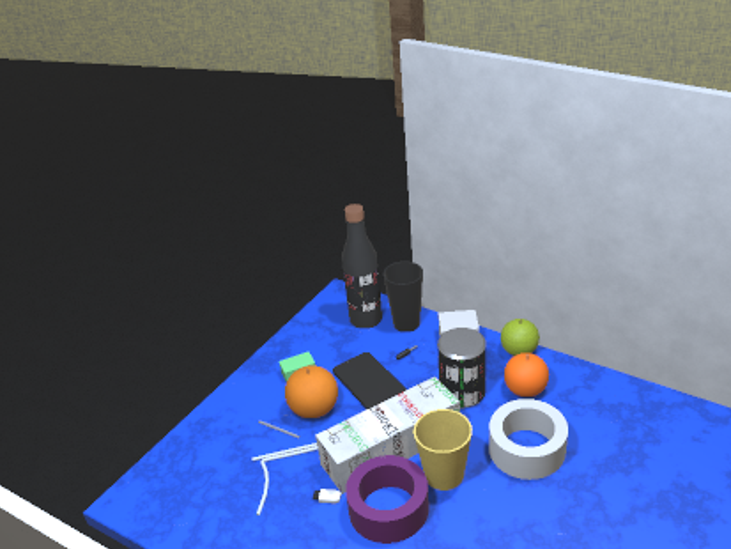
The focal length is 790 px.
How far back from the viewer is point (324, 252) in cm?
269.6

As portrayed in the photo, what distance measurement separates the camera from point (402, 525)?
103.0cm

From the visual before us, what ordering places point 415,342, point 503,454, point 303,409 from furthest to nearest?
point 415,342 → point 303,409 → point 503,454

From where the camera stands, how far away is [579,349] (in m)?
1.695

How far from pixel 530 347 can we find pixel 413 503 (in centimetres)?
37.2

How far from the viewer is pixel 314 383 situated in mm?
1206

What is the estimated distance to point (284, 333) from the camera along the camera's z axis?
1.422 m

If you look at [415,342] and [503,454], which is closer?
[503,454]

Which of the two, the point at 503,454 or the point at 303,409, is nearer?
the point at 503,454

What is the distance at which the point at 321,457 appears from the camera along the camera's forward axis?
1.150 metres

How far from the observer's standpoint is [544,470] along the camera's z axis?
1101 millimetres

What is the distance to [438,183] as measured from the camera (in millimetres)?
1669

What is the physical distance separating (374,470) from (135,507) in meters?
0.346

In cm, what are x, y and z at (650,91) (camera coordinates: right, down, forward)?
(47.6, -30.6, 130.4)

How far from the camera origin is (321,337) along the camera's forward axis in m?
1.405

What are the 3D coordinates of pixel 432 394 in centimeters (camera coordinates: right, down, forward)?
(10.0, 17.9, 117.5)

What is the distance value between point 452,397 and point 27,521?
57.7 cm

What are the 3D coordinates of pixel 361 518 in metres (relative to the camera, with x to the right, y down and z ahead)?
(-0.005, 0.320, 1.033)

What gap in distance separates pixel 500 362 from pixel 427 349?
0.127 meters

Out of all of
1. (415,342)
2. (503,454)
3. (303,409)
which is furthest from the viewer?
(415,342)

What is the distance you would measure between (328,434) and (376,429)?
0.068 metres

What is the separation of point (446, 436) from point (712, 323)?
25.99 inches
